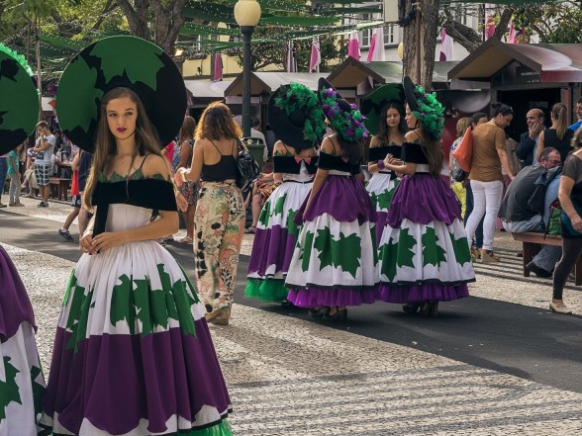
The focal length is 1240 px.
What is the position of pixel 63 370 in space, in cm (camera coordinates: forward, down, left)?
(511, 63, 94)

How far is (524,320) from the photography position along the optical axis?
395 inches

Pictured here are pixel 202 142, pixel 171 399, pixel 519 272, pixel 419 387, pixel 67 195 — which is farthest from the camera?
pixel 67 195

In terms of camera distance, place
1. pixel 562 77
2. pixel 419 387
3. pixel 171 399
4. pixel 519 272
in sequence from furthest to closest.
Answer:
1. pixel 562 77
2. pixel 519 272
3. pixel 419 387
4. pixel 171 399

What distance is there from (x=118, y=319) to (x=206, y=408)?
0.51 metres

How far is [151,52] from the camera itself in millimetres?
5368

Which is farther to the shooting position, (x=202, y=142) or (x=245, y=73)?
(x=245, y=73)

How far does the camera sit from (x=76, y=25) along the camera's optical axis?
35.8m

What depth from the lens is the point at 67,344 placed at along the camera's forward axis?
5.13 m

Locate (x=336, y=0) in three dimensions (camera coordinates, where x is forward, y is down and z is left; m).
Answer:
(25.37, -4.45, -0.92)

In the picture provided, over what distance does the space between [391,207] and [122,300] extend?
5.69m

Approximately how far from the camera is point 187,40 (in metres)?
43.0

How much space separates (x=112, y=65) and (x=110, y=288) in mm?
985

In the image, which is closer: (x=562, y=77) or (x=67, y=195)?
(x=562, y=77)

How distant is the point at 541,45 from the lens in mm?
19050

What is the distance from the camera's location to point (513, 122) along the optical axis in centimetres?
2104

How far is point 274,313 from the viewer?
10.3 meters

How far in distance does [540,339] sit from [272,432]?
138 inches

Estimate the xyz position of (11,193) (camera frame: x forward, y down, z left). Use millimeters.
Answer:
(25002, -499, 5670)

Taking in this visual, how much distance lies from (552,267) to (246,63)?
7.62 metres

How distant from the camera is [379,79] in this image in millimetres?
22271

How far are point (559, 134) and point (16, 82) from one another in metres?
9.60

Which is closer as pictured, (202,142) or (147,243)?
(147,243)
